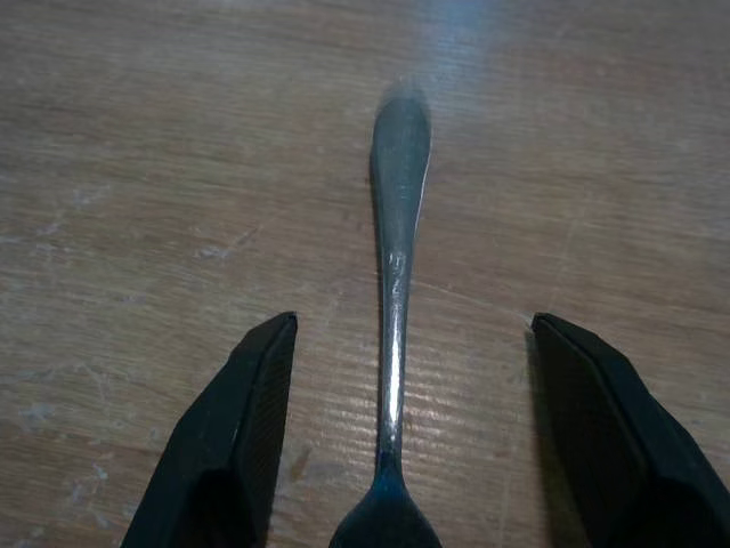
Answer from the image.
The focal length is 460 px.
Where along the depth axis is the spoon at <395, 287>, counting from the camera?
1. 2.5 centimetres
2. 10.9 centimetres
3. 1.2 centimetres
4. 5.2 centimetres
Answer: 2
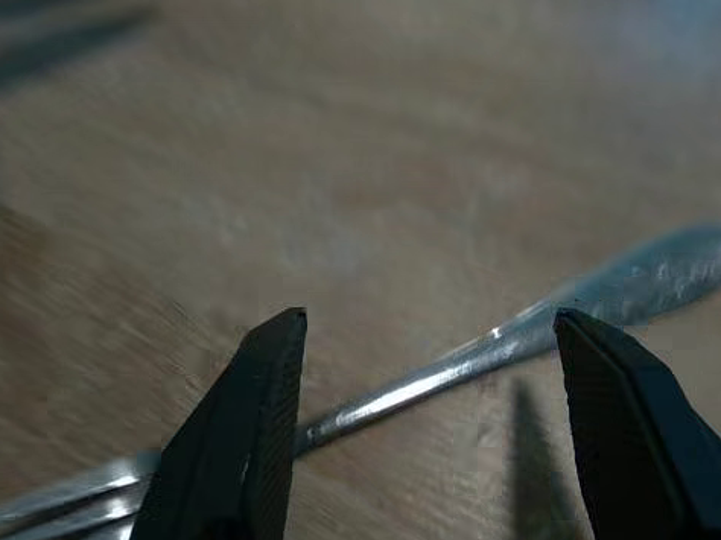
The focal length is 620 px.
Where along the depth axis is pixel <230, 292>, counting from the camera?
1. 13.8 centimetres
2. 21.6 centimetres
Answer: 1
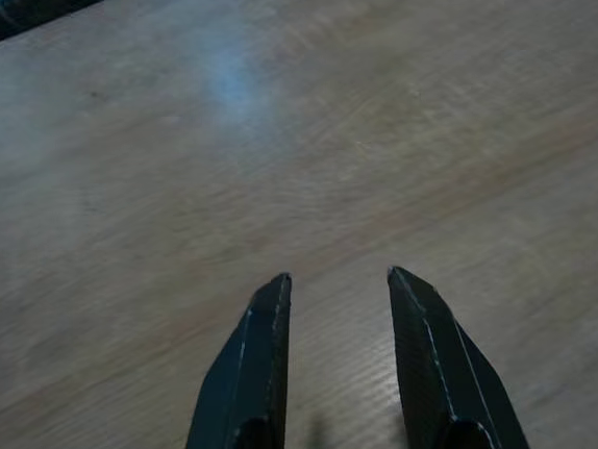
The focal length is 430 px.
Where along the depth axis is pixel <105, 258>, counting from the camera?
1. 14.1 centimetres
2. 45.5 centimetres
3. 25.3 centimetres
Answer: 3
